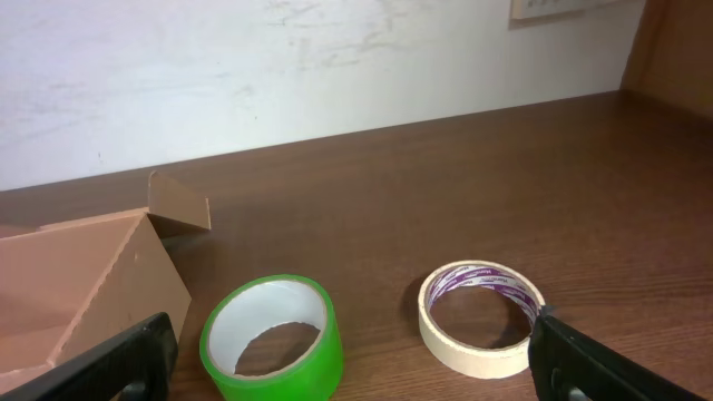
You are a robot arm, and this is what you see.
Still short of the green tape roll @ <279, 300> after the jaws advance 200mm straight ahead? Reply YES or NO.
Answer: NO.
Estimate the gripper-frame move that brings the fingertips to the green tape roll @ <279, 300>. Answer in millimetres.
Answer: It's 58mm to the left, 116mm down and 150mm forward in the gripper's frame.
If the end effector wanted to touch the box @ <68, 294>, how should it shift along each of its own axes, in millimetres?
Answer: The hand-frame displacement from the fingertips to the box @ <68, 294> is 247mm to the left, 132mm down and 174mm forward.
